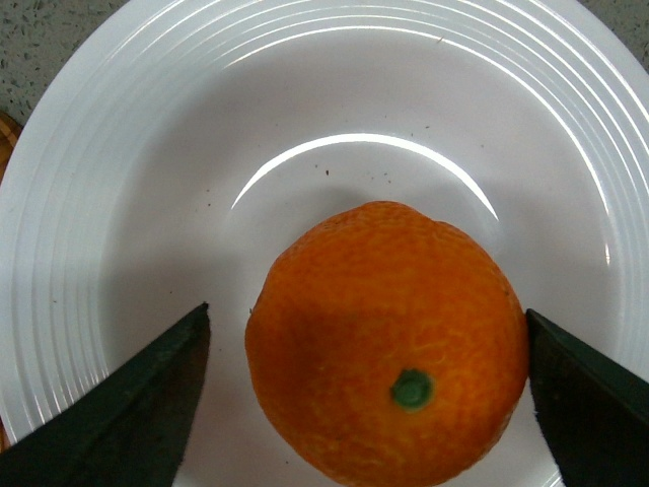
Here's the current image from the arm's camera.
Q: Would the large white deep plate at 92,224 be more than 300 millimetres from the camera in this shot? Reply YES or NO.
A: NO
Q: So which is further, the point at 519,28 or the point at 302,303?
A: The point at 519,28
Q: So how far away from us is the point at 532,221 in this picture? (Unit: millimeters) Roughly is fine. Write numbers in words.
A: One hundred forty-six millimetres
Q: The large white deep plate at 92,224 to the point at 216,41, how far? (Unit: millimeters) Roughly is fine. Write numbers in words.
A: Sixty-four millimetres
